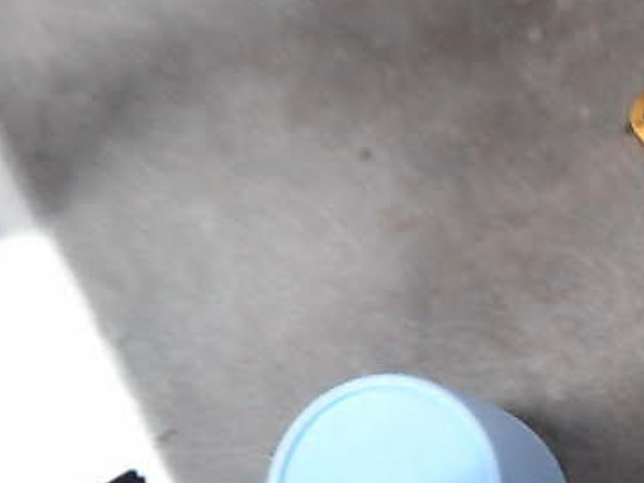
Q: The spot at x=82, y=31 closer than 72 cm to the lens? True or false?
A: true
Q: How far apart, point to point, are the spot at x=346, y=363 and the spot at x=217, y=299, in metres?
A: 0.073 m
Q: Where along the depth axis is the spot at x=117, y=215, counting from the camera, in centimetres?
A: 41.9 cm
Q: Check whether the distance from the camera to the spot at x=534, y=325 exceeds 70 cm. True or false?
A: false
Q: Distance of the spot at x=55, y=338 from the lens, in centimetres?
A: 40.3 cm
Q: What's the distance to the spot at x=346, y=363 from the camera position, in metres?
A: 0.351 m
